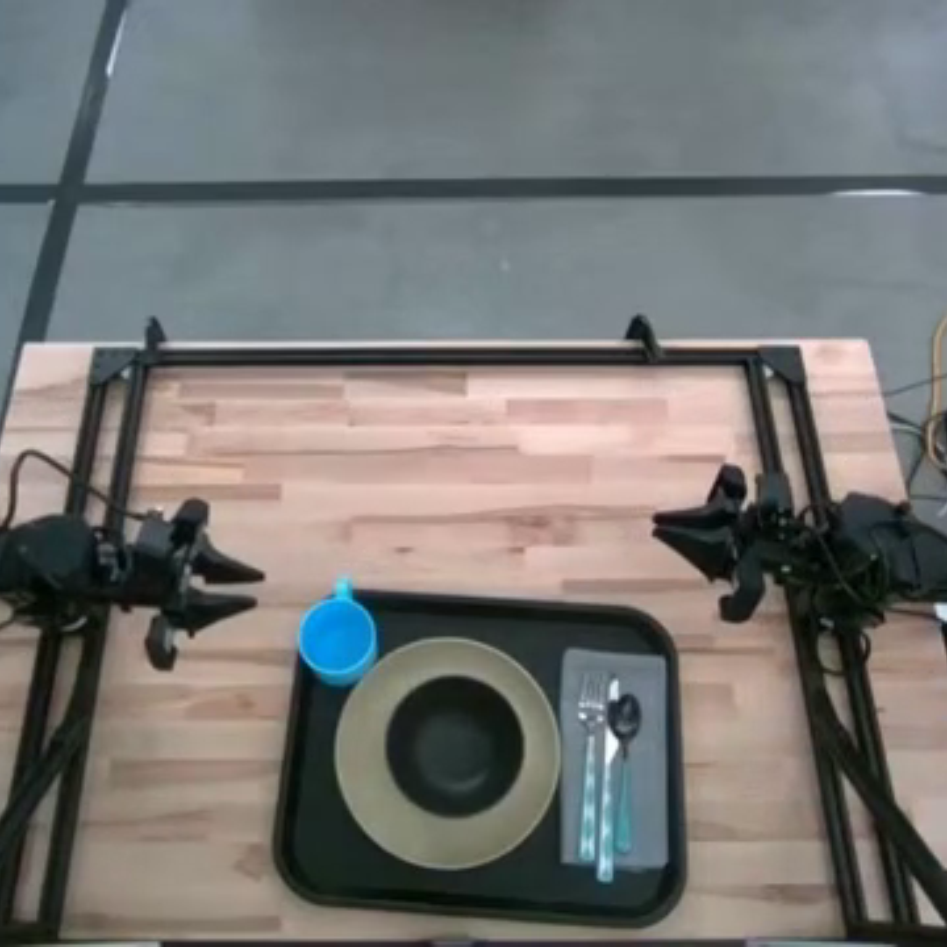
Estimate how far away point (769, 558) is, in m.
0.85
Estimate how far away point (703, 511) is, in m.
0.88
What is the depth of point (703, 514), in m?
0.88
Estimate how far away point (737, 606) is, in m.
0.81
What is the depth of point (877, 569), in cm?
83.1
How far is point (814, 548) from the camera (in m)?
0.84
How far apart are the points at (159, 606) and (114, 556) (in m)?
0.07
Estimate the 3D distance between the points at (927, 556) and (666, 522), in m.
0.26
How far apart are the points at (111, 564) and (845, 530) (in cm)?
71.8
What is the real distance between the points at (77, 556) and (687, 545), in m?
0.60
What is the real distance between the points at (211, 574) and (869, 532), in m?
0.66
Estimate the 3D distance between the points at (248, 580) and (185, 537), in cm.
8.6
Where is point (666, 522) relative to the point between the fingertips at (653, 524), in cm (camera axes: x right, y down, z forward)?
1.6, -0.2, 0.6
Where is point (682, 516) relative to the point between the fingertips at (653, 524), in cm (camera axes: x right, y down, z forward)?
3.1, -0.8, 0.1
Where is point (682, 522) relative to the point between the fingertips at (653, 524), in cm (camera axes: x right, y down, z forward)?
3.2, -0.2, 0.5
